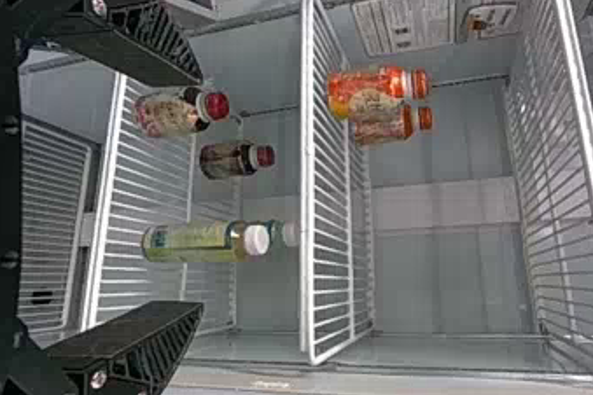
How much jaw opening does the bottle @ (217,242) require? about 2.0 in
Could you estimate how far the bottle @ (217,242) is from the camera? about 19.8 in
